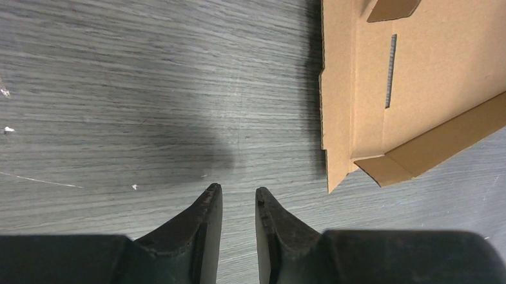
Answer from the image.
Suppose the cardboard box at pixel 417,78 and a cup placed at the exact middle of the image trade positions. Which way does the cup travel, right or left?
Answer: right
Compared with the spot now at the image centre, does the cardboard box at pixel 417,78 slip out of the picture earlier or later when the camera turns right?
Answer: later
